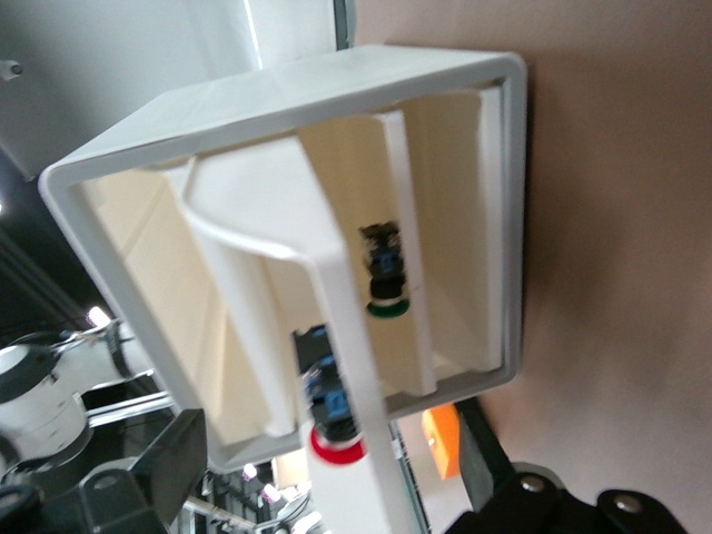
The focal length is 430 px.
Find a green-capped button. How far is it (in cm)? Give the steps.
Location: (386, 288)
Opposite edges: (377, 224), (389, 319)
Size in pixels = sqrt((389 - 377)**2 + (319 - 224)**2) = 96 px
Real size ~ 8.3 cm
Distance = focal length * real size / size in pixels = 430 * 8.3 / 96 = 37.2 cm
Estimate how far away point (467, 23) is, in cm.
33.2
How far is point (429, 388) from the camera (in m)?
0.389
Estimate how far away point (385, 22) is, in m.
0.523
